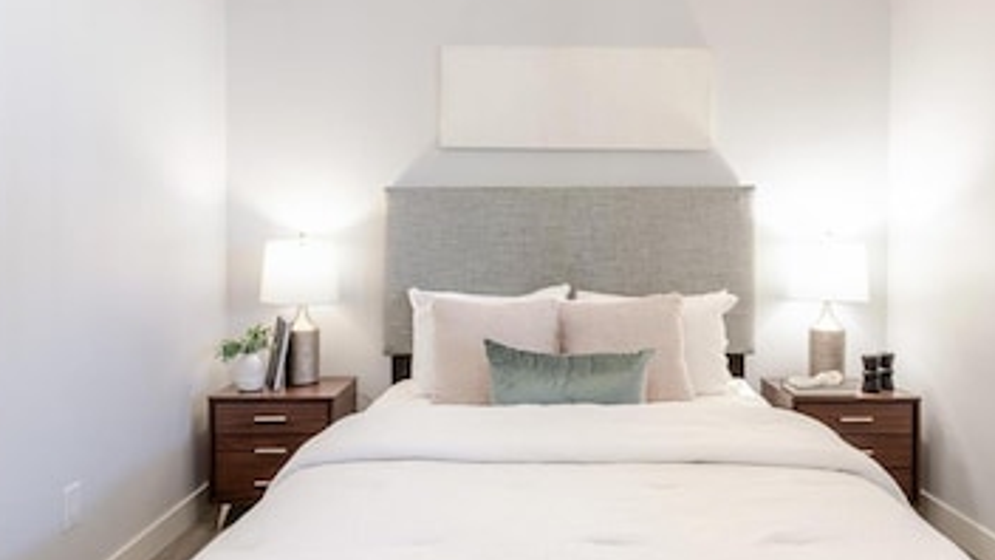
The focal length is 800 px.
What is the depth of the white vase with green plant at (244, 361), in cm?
340.0
